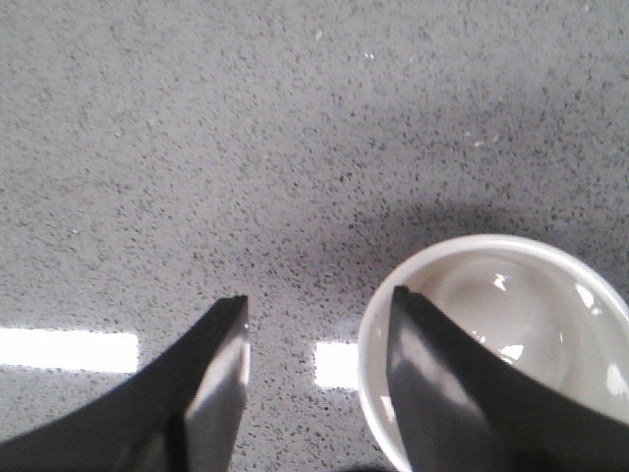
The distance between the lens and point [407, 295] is 11.7 centimeters.
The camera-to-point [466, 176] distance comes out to 26.0 centimeters.
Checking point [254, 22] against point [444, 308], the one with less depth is point [444, 308].
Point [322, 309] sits 27.3 centimeters from the camera.
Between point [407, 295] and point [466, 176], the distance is 16.1 centimeters.
